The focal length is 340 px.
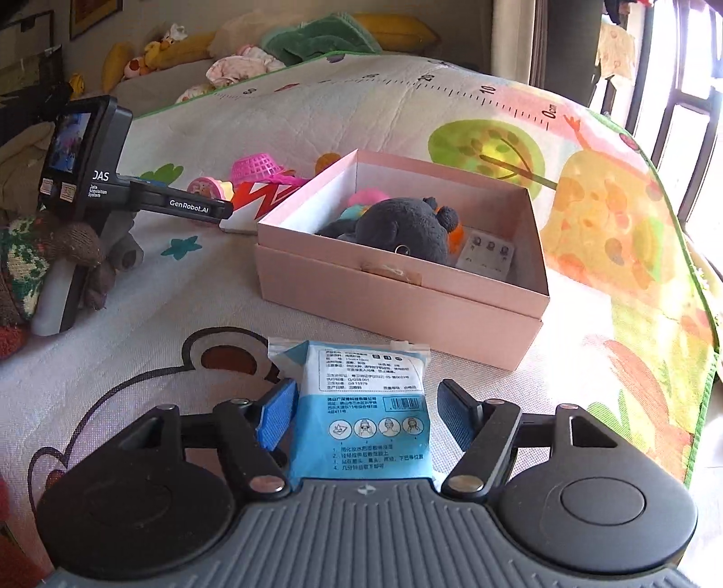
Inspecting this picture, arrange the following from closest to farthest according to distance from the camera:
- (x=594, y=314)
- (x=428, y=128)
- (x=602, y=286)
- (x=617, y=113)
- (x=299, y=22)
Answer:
(x=594, y=314), (x=602, y=286), (x=428, y=128), (x=299, y=22), (x=617, y=113)

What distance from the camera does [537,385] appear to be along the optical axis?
0.705 ft

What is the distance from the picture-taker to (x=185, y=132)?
50.8cm

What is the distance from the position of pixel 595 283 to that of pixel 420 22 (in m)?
1.013

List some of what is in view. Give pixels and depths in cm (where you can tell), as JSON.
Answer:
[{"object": "pink cardboard box", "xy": [393, 289], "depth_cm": 21.1}, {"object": "black plush toy", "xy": [401, 225], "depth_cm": 23.1}, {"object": "blue-and-white sealed packet", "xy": [356, 375]}]

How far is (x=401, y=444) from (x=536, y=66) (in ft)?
2.875

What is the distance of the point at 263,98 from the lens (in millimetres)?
531

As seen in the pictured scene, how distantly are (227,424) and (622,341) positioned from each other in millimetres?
372

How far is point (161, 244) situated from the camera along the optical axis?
1.041 feet

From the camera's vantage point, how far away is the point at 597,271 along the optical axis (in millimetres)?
350

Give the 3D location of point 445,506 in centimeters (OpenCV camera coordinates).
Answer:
(1.4, 3.5, 5.1)

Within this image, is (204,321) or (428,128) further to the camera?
(428,128)

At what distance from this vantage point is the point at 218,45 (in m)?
0.883

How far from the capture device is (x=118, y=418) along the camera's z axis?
168mm

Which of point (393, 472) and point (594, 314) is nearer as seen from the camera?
point (393, 472)

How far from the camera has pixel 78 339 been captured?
0.685 feet

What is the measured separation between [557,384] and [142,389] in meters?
0.297

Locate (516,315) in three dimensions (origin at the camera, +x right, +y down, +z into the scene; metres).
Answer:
(0.091, 0.006, 0.191)
